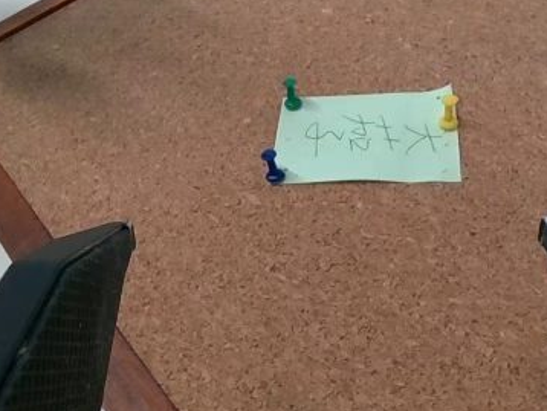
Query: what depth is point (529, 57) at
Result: 10.3 inches
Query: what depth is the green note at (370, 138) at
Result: 9.7 inches
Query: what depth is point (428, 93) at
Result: 10.1 inches
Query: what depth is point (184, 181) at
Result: 9.9 inches
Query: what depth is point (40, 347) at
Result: 2.6 inches
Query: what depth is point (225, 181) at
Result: 9.7 inches
